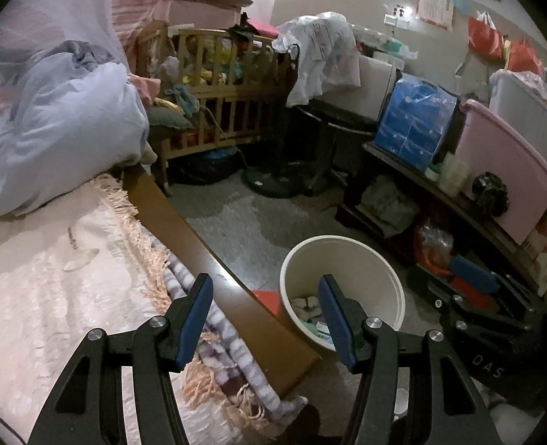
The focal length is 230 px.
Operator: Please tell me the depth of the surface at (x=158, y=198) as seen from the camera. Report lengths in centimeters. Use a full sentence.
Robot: The camera is separated from the surface at (x=158, y=198) by 36.6 cm.
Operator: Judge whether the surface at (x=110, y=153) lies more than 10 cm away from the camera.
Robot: Yes.
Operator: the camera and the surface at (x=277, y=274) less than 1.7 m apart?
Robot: Yes.
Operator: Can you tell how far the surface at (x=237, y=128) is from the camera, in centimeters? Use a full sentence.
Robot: The camera is separated from the surface at (x=237, y=128) by 114.3 cm.
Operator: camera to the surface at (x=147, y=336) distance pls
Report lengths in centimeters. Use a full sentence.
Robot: The camera is separated from the surface at (x=147, y=336) by 6.5 cm.
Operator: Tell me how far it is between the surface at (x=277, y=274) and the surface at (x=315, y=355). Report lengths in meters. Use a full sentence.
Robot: The surface at (x=277, y=274) and the surface at (x=315, y=355) sit about 0.639 m from each other.
